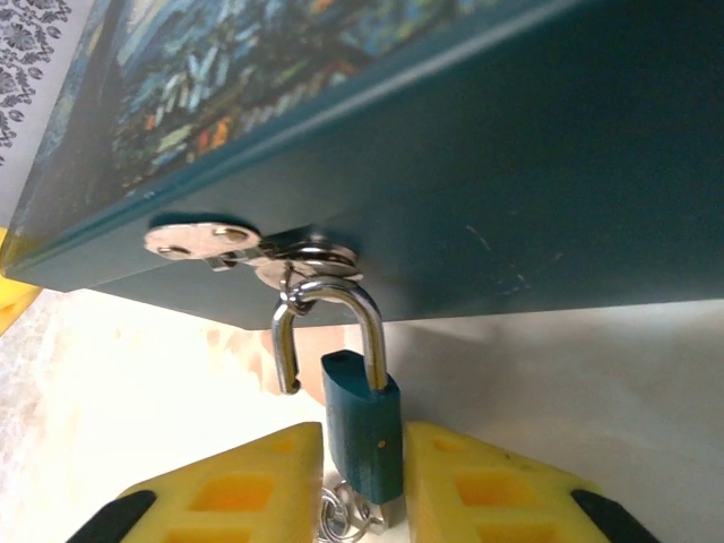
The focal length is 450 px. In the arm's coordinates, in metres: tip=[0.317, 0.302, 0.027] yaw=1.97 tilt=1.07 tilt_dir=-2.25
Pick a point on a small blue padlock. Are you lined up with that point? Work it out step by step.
Small blue padlock: pixel (363, 395)
Going straight down, the gripper lands at: (365, 444)
Gap right in the image ≈ 0.007 m
Gap up in the image ≈ 0.009 m
Image right, in the arm's axes = (cos(yaw), sin(yaw)) = (cos(1.97), sin(1.97)) = (-0.389, 0.921)
Image up, in the arm's axes = (-sin(yaw), cos(yaw)) = (-0.921, -0.389)
Move = gap right × image right + gap up × image up = 0.007 × (-0.389, 0.921) + 0.009 × (-0.921, -0.389) = (-0.011, 0.003) m
New position = tip + move = (0.317, 0.302) + (-0.011, 0.003) = (0.306, 0.305) m
Distance to move = √((-0.011)² + 0.003²) = 0.011 m
Lined up (within 0.02 m)? 0.011 < 0.02, so yes
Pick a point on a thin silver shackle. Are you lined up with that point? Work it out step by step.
Thin silver shackle: pixel (333, 289)
Going straight down, the gripper lands at: (365, 444)
Gap right in the image ≈ 0.014 m, after correcting for the viewing angle (in raw pixels, the point is left of the landing spot)
Gap up in the image ≈ 0.023 m
Image right, in the arm's axes = (cos(yaw), sin(yaw)) = (cos(1.97), sin(1.97)) = (-0.389, 0.921)
Image up, in the arm's axes = (-sin(yaw), cos(yaw)) = (-0.921, -0.389)
Move = gap right × image right + gap up × image up = 0.014 × (-0.389, 0.921) + 0.023 × (-0.921, -0.389) = (-0.027, 0.004) m
New position = tip + move = (0.317, 0.302) + (-0.027, 0.004) = (0.290, 0.306) m
Distance to move = √((-0.027)² + 0.004²) = 0.027 m
Lined up (within 0.02 m)? 0.027 ≥ 0.02, so no
